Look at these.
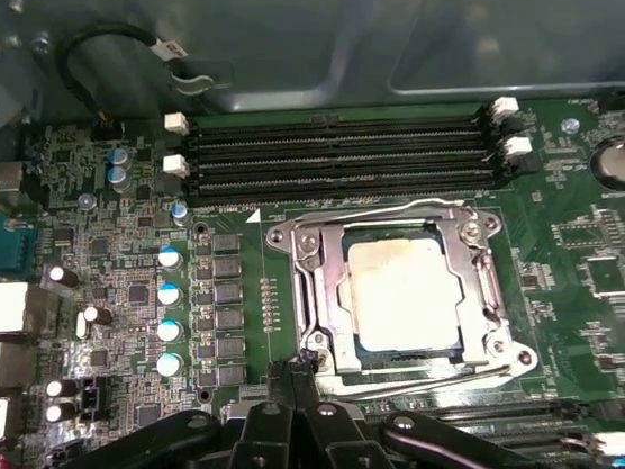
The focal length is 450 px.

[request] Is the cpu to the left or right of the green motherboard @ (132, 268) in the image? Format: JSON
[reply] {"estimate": "right"}
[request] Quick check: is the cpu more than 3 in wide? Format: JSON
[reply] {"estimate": false}
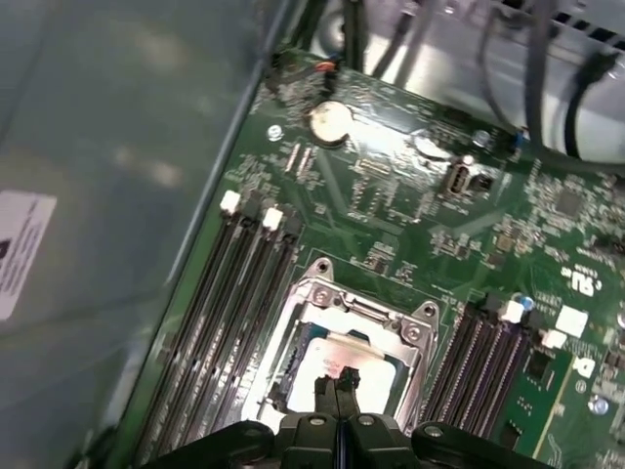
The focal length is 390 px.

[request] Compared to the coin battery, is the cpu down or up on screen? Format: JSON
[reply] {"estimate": "down"}
